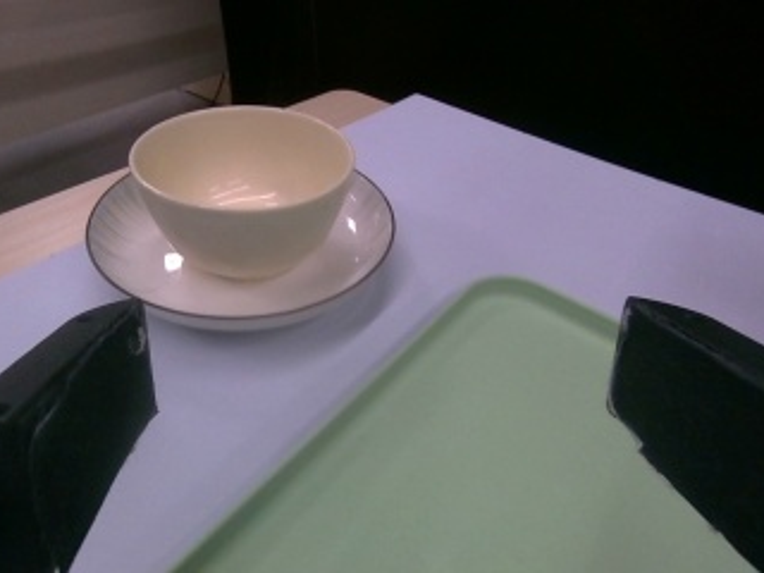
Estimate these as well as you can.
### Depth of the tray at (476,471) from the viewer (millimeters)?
The camera is 218 millimeters from the tray at (476,471).

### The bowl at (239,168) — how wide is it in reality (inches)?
It measures about 3.9 inches.

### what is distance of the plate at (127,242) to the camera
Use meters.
Its depth is about 0.309 meters.

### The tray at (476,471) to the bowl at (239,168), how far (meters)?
roughly 0.225 meters

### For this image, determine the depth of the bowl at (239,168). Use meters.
Close to 0.331 meters.

